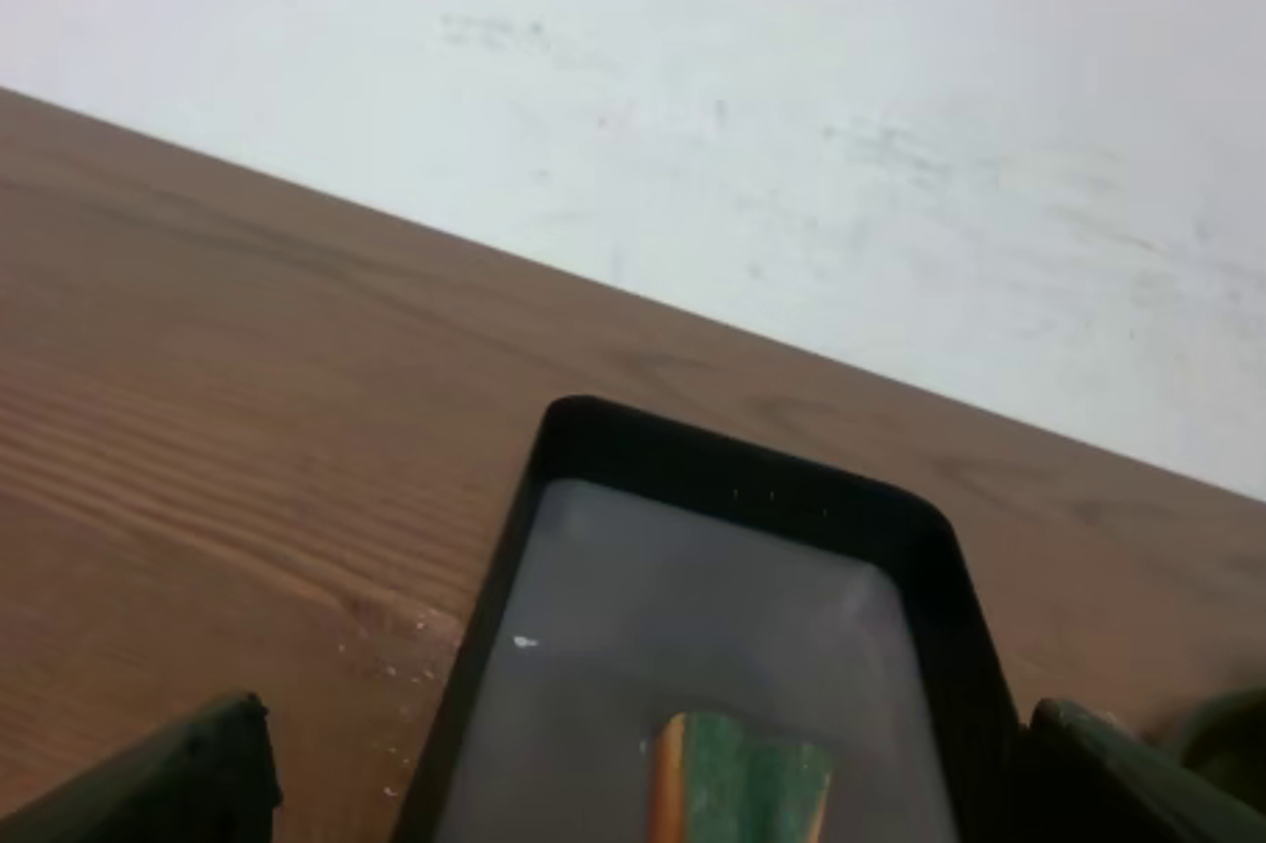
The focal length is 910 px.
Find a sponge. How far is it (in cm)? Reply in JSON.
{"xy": [730, 813], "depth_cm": 26.2}
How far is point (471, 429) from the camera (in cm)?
43.2
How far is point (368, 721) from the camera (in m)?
0.283
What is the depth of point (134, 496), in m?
0.334
